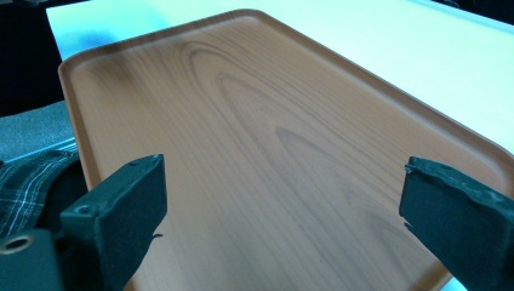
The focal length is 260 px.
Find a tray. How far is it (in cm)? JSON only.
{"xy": [255, 109], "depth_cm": 24.9}
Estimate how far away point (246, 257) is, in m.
0.16
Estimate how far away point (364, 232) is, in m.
0.17
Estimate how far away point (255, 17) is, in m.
0.39
